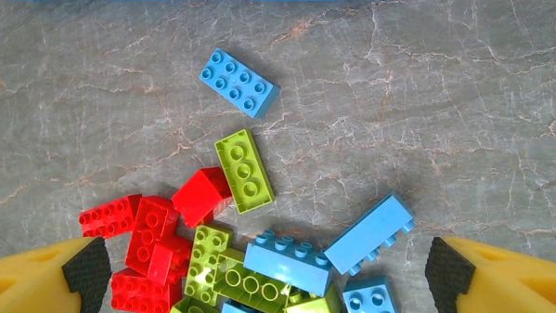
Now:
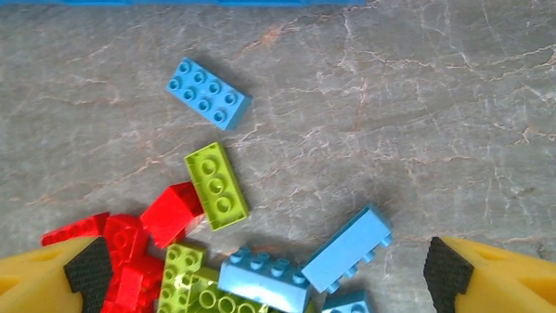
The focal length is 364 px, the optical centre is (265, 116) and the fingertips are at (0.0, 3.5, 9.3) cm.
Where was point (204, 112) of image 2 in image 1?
[234, 100]
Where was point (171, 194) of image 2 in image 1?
[200, 178]
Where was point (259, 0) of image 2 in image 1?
out of view
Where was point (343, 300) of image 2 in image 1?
[364, 283]
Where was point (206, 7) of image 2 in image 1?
[238, 1]
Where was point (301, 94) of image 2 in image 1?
[327, 85]
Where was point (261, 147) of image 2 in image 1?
[287, 135]
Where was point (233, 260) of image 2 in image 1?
[258, 241]
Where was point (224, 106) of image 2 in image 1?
[253, 95]
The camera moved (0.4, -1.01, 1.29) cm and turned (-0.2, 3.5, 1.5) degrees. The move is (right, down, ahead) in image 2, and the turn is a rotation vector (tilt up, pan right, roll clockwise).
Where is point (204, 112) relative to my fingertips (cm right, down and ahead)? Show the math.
Same point in image 1: (234, 100)
Lens distortion: small
With the camera's turn undone = (234, 100) rotated by (0.2, -3.5, -1.5) degrees = (211, 100)
Parallax in y = 100 − 112 = -12 px
Pixels from centre = 100 − 116 = -16 px
Depth = (focal length × move down − pixels from centre × move ahead) ÷ parallax = (364 × (-1.01) − (-16) × 1.29) ÷ (-12) = (-367.64 − (-20.64)) ÷ (-12) = -347 ÷ (-12) = 28.9 cm
Right of the camera = (x − centre x) × depth ÷ focal length = (204 − 265) × 28.9 ÷ 364 = -4.8 cm
Down from the camera = (y − centre y) × depth ÷ focal length = (112 − 116) × 28.9 ÷ 364 = -0.3 cm
From the fingertips = (right, down, depth) − fingertips = (-4.8, -0.3, 28.9) − (0.0, 3.5, 9.3) = (-4.8, -3.8, 19.6) cm
Between the fingers? no
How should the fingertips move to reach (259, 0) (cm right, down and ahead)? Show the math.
Same point in image 1: out of view, so can't triangulate
Estimated depth ≈ 26.5 cm
Right of the camera = (x − centre x) × depth ÷ focal length = (259 − 265) × 26.5 ÷ 364 = -0.4 cm
Down from the camera = (y − centre y) × depth ÷ focal length = (0 − 116) × 26.5 ÷ 364 = -8.4 cm
From the fingertips = (right, down, depth) − fingertips = (-0.4, -8.4, 26.5) − (0.0, 3.5, 9.3) = (-0.4, -11.9, 17.2) cm
Between the fingers? no
